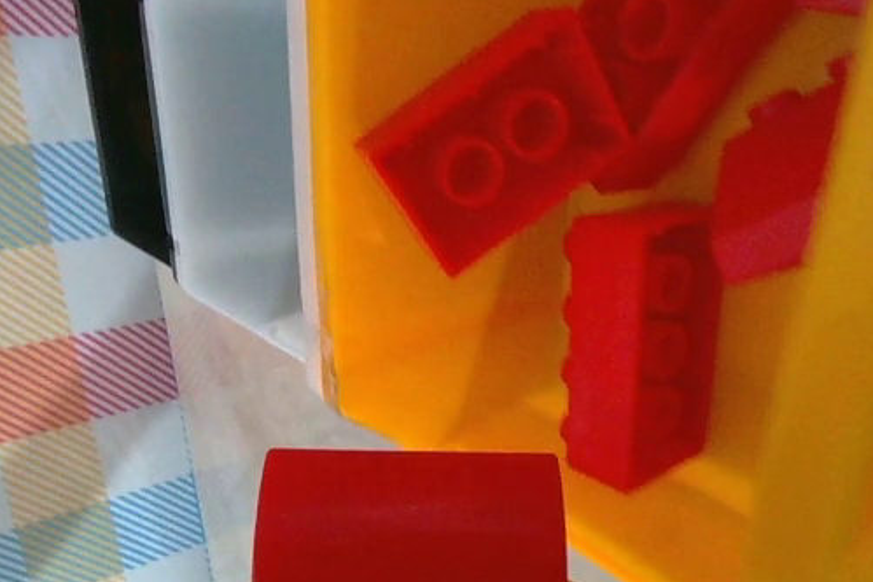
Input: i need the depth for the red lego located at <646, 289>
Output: In camera coordinates, the red lego located at <646, 289> has a depth of 15 centimeters.
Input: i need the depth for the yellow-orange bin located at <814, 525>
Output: In camera coordinates, the yellow-orange bin located at <814, 525> has a depth of 8 centimeters.
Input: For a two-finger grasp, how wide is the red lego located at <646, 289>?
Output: The width of the red lego located at <646, 289> is 4 centimeters.
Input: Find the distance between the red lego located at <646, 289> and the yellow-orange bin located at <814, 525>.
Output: Going straight from the red lego located at <646, 289> to the yellow-orange bin located at <814, 525> covers 7 centimeters.
